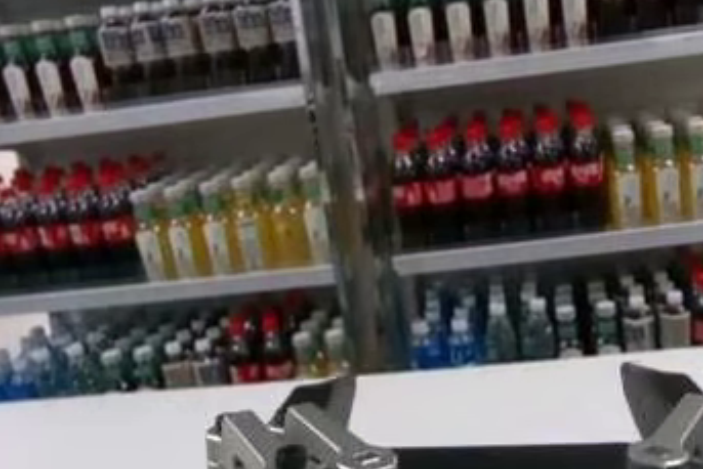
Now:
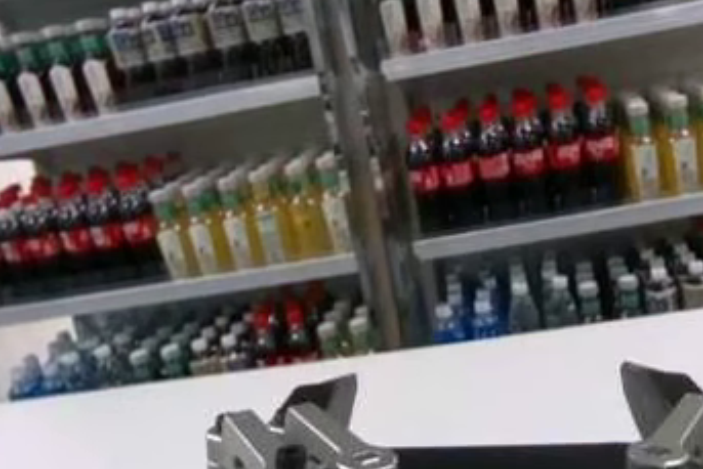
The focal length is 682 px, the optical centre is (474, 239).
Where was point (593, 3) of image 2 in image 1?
[584, 29]
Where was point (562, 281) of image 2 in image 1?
[540, 304]
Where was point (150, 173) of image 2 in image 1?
[134, 172]
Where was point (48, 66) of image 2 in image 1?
[35, 60]
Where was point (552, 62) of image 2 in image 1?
[541, 85]
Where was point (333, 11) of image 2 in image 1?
[324, 22]
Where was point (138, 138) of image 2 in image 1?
[123, 137]
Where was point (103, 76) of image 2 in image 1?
[90, 74]
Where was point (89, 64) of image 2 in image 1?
[76, 61]
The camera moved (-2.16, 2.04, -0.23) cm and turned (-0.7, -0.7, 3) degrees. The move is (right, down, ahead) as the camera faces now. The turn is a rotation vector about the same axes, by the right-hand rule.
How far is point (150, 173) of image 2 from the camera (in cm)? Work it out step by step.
In image 1: (134, 172)
Lens distortion: small
Corrected for the turn = (134, 172) rotated by (0.7, 0.7, -3) degrees = (141, 182)
Disparity in x = 141 − 150 = -9 px, too small to triangulate
Estimated depth ≈ 149.9 cm
